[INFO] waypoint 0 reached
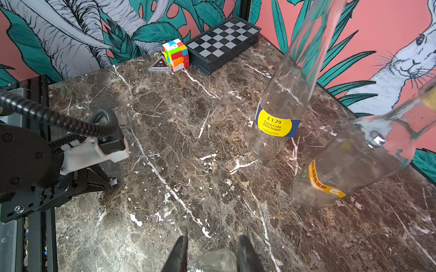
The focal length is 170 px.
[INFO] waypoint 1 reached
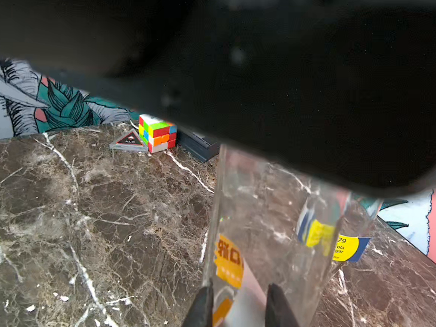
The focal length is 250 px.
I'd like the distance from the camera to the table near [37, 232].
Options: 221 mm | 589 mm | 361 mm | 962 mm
361 mm
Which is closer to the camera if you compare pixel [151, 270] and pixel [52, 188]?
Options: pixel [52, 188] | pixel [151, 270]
pixel [151, 270]
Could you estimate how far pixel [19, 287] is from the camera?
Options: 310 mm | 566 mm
310 mm
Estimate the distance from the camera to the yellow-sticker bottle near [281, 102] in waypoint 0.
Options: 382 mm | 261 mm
261 mm
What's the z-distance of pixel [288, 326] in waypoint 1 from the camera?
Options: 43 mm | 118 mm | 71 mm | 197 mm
71 mm
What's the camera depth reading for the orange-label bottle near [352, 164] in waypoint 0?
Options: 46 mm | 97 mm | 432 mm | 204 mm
204 mm
